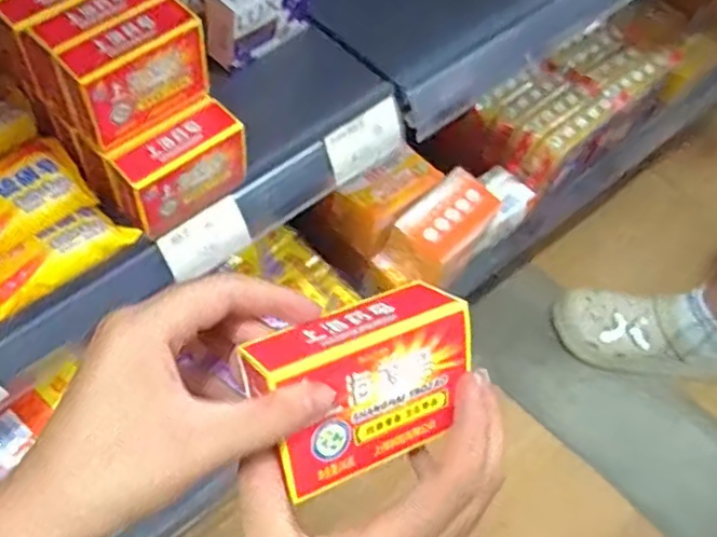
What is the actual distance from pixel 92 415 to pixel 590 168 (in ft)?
2.962

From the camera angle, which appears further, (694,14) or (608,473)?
(694,14)

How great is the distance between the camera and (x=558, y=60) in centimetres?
97.2

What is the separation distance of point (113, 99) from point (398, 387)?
283mm

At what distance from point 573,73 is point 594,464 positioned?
0.509m

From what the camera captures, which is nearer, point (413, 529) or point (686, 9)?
point (413, 529)

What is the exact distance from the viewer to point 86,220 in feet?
1.537

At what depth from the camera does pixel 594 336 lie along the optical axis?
0.978 metres

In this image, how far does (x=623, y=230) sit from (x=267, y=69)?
74.6 centimetres

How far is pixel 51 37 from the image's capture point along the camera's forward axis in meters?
0.432

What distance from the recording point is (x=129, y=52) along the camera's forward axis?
43.4 cm

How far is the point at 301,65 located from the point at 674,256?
78.4 cm

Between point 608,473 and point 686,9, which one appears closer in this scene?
point 608,473

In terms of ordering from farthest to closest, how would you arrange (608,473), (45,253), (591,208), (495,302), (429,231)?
(591,208) > (495,302) > (608,473) > (429,231) > (45,253)

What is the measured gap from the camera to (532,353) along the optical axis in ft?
3.259

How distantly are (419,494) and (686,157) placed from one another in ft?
3.866

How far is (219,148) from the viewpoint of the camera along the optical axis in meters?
0.489

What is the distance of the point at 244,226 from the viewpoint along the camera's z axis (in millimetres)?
541

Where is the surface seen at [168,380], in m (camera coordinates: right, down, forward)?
(-0.066, 0.039, 0.234)

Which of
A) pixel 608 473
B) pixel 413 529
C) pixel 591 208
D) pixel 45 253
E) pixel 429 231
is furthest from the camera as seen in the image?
pixel 591 208

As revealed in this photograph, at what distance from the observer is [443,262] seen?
29.96 inches

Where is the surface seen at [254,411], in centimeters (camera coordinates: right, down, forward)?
(-3.7, 5.1, 23.8)

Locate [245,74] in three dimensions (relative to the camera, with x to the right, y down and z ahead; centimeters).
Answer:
(-9.8, -16.5, 60.5)
